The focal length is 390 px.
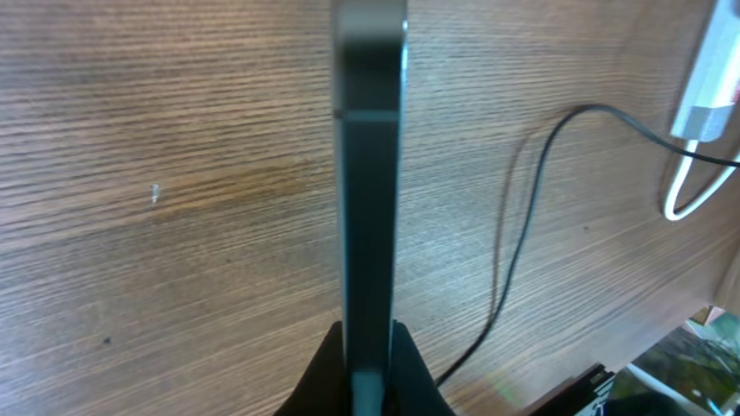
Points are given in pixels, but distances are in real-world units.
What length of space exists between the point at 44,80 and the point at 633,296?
1.915 ft

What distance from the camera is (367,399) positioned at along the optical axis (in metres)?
0.071

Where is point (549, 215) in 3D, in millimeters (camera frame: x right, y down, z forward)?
(143, 6, 305)

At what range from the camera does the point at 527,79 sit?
23.5cm

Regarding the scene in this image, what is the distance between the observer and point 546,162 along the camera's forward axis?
27.8 cm

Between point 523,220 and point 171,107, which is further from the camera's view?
point 523,220

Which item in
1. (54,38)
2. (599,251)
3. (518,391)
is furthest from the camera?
(518,391)

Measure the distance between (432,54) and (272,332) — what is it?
167 millimetres

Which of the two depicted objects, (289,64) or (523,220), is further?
(523,220)

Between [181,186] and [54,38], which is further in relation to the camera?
[181,186]

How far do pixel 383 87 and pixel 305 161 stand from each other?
5.39 inches

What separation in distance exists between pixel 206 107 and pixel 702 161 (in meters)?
0.520

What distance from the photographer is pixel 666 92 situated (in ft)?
1.083

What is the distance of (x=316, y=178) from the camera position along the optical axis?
0.185 m

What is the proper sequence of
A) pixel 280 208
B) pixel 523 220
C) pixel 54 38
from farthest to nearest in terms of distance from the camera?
pixel 523 220 → pixel 280 208 → pixel 54 38

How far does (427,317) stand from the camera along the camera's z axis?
0.273 metres

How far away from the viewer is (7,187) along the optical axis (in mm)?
127

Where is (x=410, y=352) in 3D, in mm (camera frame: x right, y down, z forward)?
(8, 29, 76)

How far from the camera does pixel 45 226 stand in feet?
0.447

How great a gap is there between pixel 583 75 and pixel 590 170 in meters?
0.086

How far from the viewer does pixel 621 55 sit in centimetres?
27.6

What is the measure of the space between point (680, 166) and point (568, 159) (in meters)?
0.190

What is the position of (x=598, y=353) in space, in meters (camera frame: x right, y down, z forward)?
(0.294, 0.188, 0.493)
